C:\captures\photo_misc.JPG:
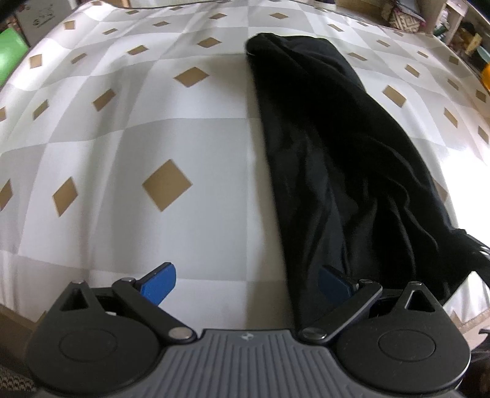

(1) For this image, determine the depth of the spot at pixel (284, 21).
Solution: 17.5 inches
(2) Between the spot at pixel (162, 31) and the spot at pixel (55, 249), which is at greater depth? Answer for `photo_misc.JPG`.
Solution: the spot at pixel (162, 31)
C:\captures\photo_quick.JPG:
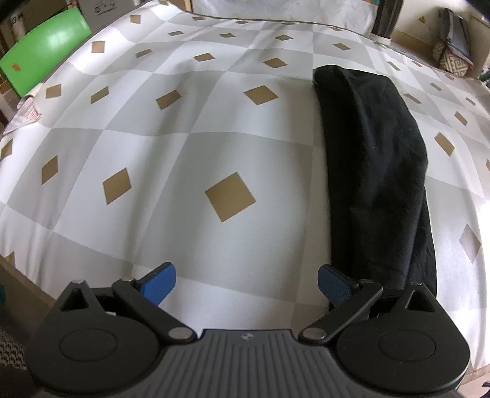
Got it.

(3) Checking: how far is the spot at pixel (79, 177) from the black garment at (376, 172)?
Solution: 16.1 inches
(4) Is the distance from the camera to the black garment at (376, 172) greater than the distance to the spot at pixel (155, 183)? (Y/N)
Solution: N
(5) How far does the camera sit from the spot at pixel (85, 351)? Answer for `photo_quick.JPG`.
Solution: 1.7 inches
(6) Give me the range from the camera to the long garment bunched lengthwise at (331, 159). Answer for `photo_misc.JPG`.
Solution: 9.4 inches
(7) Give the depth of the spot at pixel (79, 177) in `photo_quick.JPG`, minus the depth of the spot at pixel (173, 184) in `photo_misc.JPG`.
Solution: 2.2 inches
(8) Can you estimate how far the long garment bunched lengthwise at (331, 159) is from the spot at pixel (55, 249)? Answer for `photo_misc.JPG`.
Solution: 14.0 inches
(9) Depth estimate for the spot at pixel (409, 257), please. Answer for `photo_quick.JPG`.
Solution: 7.0 inches
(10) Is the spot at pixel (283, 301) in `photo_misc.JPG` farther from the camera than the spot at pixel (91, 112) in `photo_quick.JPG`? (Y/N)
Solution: N
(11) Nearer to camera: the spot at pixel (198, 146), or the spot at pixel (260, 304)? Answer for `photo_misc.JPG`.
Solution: the spot at pixel (260, 304)
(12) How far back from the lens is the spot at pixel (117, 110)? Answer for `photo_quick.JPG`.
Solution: 13.5 inches
